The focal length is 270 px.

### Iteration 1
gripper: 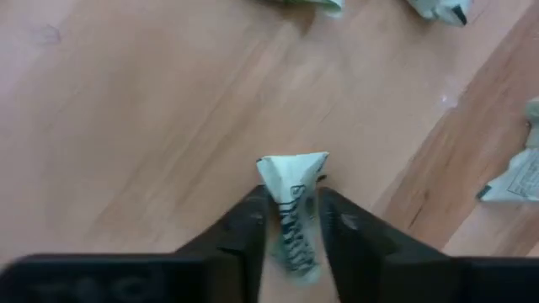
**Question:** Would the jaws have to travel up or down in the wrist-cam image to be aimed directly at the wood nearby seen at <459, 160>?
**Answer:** up


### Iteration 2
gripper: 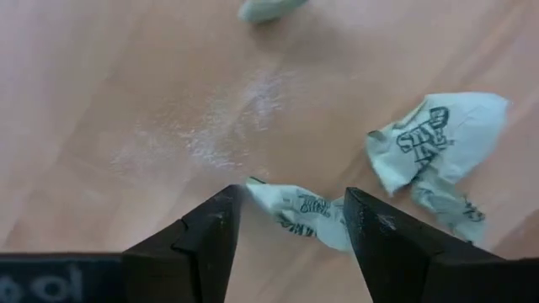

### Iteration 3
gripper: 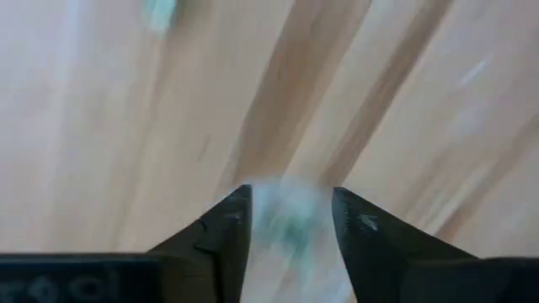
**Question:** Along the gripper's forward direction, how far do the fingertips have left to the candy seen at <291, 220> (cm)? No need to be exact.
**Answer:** 10 centimetres

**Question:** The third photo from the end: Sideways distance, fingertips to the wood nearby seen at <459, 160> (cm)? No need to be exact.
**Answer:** 7 centimetres right

